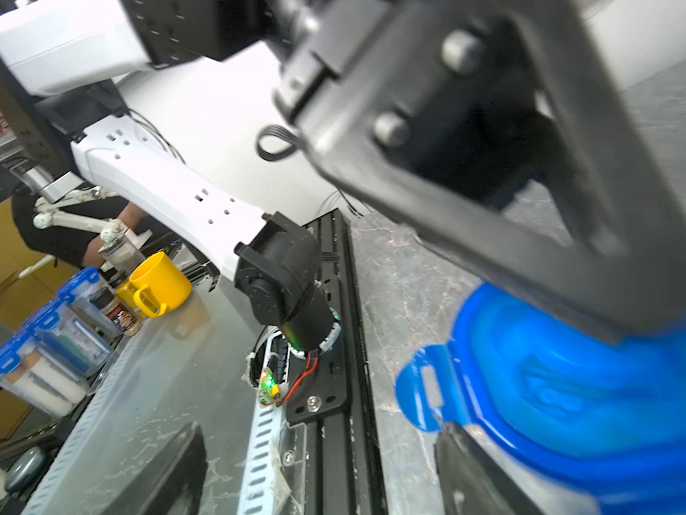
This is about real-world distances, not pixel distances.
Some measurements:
From the spot at pixel x=85, y=63 to the spot at pixel x=667, y=487 it is 355 mm.
In camera coordinates, the spot at pixel x=352, y=154 has a depth of 82 mm.
When the spot at pixel x=531, y=430 and the spot at pixel x=85, y=63 are compared by distance to the camera, the closer is the spot at pixel x=531, y=430.
The spot at pixel x=223, y=415 appears at a camera distance of 380 mm.
The range from the camera to the spot at pixel x=86, y=280 is 652 mm.
The spot at pixel x=13, y=372 and the spot at pixel x=531, y=430 sit about 714 mm from each other.
Looking through the camera, the spot at pixel x=667, y=487 is about 97 mm away.
Measured from the camera, the spot at pixel x=13, y=372 is 492 mm away.
